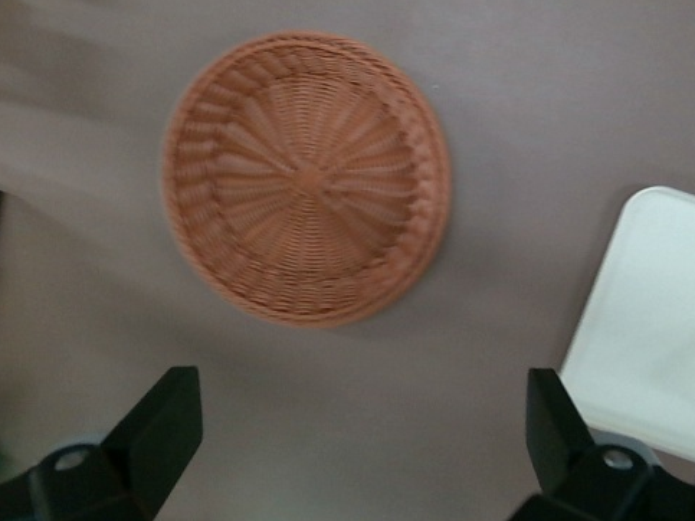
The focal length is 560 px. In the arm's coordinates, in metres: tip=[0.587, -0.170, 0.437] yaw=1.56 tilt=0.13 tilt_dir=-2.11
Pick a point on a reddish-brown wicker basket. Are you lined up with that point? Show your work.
Reddish-brown wicker basket: pixel (308, 167)
Going straight down, the gripper lands at: (437, 211)
Gap right in the picture ≈ -0.138 m
Gap up in the picture ≈ 0.041 m
Picture right, in the arm's axes = (cos(yaw), sin(yaw)) = (cos(1.56), sin(1.56)) = (0.011, 1.000)
Picture up, in the arm's axes = (-sin(yaw), cos(yaw)) = (-1.000, 0.011)
Move = gap right × picture right + gap up × picture up = -0.138 × (0.011, 1.000) + 0.041 × (-1.000, 0.011) = (-0.043, -0.138) m
Goal = tip + move = (0.587, -0.170) + (-0.043, -0.138) = (0.544, -0.308) m
Length of the move = √((-0.043)² + (-0.138)²) = 0.145 m
Lined up (within 0.02 m)? 0.145 ≥ 0.02, so no
